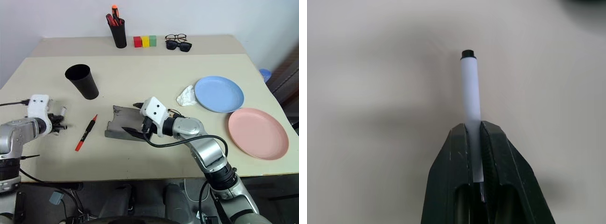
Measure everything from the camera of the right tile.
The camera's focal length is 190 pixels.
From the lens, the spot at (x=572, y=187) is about 9.8 cm away.
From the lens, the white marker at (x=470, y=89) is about 9.2 cm away.
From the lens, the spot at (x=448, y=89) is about 11.5 cm away.
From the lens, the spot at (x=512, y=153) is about 6.8 cm away.
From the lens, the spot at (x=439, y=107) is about 11.2 cm away.
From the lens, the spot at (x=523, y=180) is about 6.0 cm away.
